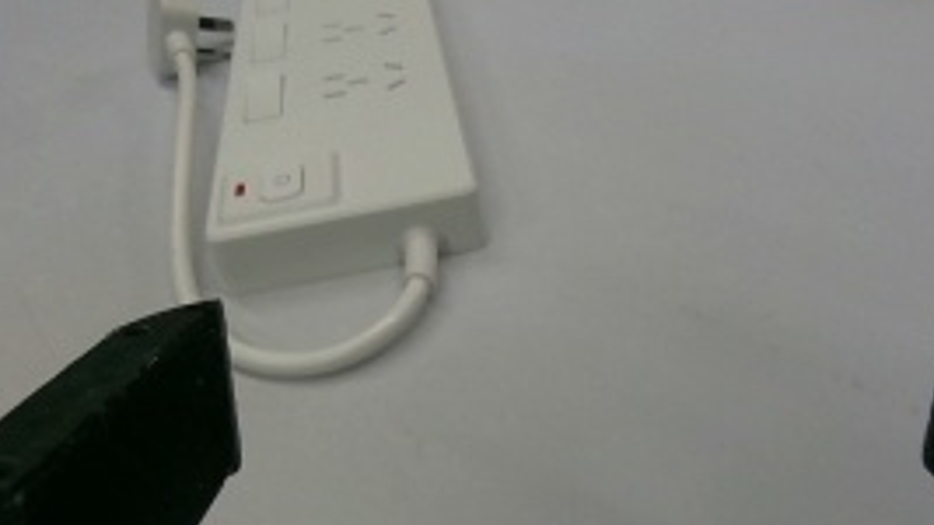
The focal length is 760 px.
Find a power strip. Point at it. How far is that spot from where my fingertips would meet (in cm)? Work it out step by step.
Where the fingertips would meet: pixel (572, 334), depth ≈ 11.2 cm
Power strip: pixel (341, 155), depth ≈ 25.3 cm
Ahead = object depth − fingertip depth = 25.3 − 11.2 = 14.1 cm
Right of the fingertips ≈ -6.6 cm
Down from the fingertips ≈ -4.9 cm
Distance = √(ahead² + right² + down²) = √(14.1² + (-6.6)² + (-4.9)²) = 16.3 cm
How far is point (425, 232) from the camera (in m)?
0.239
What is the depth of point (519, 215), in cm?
26.2
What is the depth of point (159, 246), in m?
0.267
